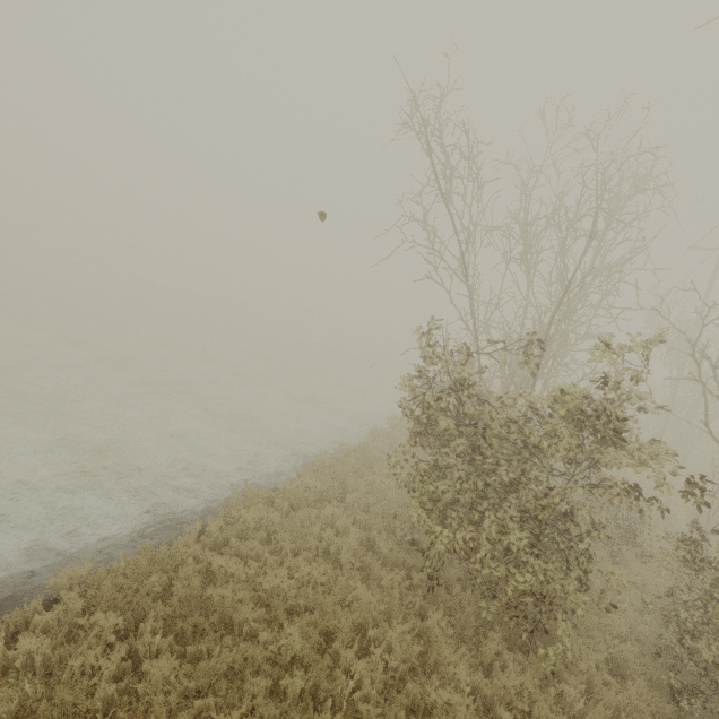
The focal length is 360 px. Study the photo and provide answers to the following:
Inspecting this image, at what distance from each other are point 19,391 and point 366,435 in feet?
47.9

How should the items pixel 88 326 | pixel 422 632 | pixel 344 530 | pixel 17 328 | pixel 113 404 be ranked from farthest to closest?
pixel 88 326, pixel 17 328, pixel 113 404, pixel 344 530, pixel 422 632

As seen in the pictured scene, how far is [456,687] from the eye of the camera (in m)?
5.78

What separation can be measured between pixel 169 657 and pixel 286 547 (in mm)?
3008

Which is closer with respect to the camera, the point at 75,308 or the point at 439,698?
the point at 439,698

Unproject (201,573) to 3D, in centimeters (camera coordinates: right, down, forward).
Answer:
(-305, 416, 701)

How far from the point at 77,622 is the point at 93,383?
48.6 feet

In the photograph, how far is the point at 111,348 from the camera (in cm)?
2404

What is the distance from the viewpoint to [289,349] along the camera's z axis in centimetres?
3479

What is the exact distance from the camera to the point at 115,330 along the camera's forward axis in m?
29.6

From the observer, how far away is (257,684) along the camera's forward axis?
16.9 ft

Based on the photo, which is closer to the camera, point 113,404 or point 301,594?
point 301,594

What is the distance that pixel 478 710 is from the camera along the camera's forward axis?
18.2 feet

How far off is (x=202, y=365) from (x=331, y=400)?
9.55 meters

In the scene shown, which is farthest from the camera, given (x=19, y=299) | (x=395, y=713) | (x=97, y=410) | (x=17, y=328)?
(x=19, y=299)

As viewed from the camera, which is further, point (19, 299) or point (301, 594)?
point (19, 299)

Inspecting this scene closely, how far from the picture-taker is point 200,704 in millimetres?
4906

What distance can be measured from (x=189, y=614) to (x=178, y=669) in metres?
1.05

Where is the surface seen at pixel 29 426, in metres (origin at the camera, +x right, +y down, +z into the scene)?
(-11.31, 2.32, 12.42)

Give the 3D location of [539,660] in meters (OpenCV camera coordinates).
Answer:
(3.21, 5.36, 6.43)

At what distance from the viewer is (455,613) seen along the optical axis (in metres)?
7.09

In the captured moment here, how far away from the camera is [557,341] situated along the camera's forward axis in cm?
1103
